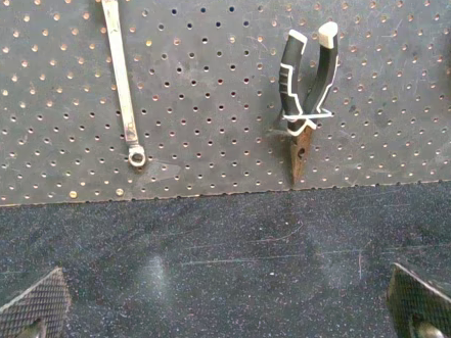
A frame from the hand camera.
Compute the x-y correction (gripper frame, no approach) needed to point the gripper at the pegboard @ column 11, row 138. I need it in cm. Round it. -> left by 23 cm, down by 5 cm
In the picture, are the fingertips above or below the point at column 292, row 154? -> below
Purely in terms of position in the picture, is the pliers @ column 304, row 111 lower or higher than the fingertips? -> higher
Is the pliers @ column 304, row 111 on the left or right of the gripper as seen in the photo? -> right
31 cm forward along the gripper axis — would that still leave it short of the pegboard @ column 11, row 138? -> no
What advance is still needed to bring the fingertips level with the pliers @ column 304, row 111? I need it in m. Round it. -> 0.24 m
